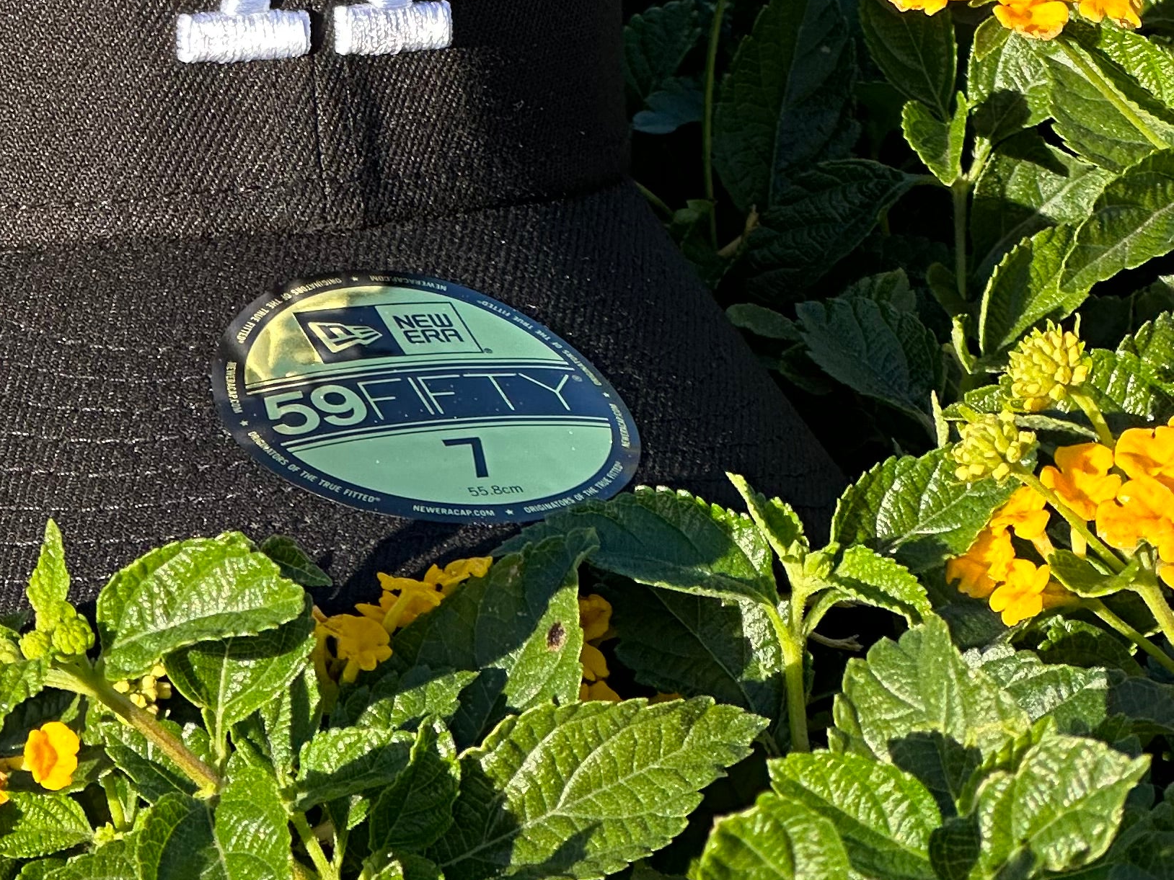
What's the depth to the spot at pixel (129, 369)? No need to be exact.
57 cm from the camera.
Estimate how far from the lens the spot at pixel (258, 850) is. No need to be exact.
Looks like 49 cm.
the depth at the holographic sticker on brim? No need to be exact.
It's about 56 cm away.
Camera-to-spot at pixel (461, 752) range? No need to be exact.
Close to 52 cm.
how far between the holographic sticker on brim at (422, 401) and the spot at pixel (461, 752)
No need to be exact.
About 5 cm apart.
